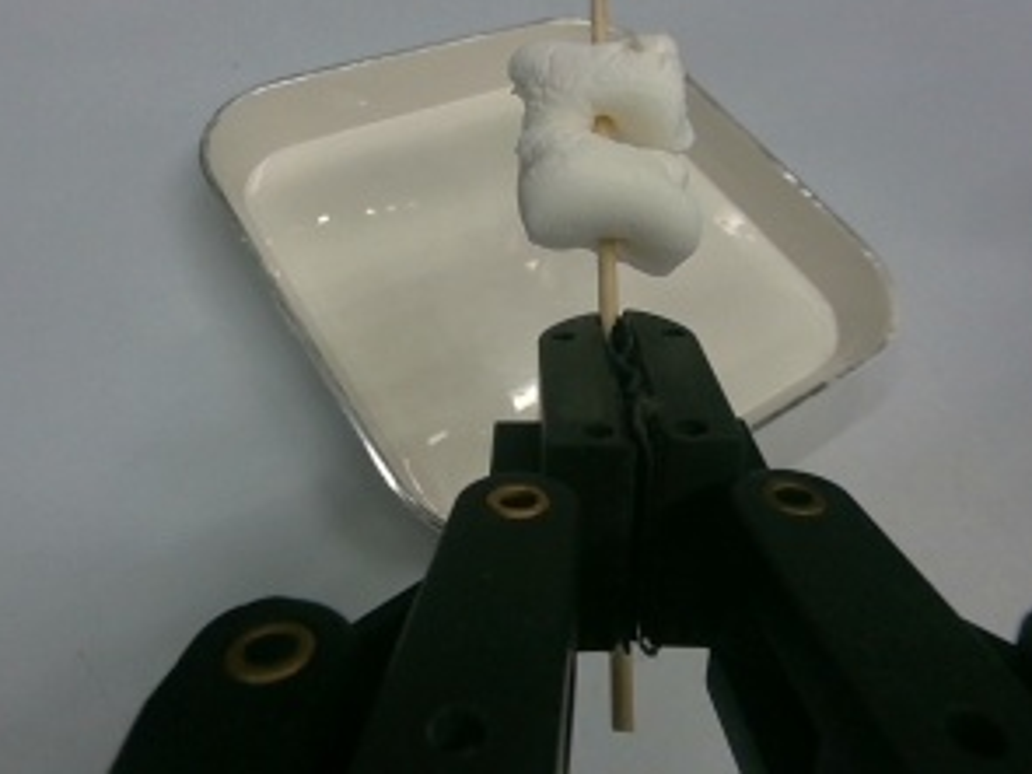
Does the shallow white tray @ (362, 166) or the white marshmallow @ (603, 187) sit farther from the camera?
the shallow white tray
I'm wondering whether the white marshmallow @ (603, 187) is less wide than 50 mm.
yes
